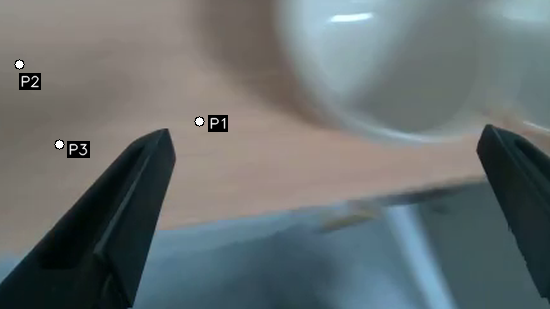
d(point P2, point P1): 10.0 cm.
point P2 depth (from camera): 23.4 cm.
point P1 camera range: 24.8 cm.
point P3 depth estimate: 22.4 cm.
